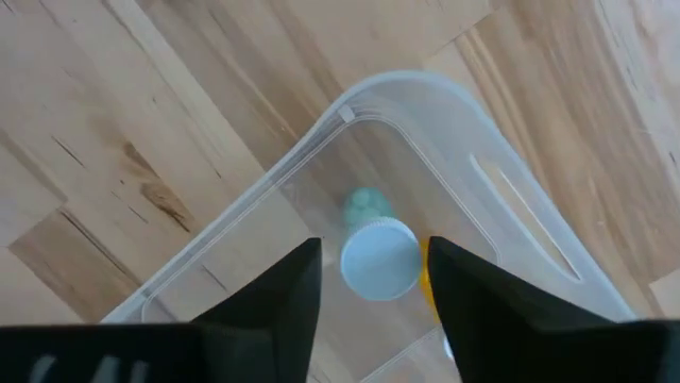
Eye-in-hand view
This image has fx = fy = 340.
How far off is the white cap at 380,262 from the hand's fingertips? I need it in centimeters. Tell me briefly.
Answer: The distance from the fingertips to the white cap at 380,262 is 0.4 centimeters.
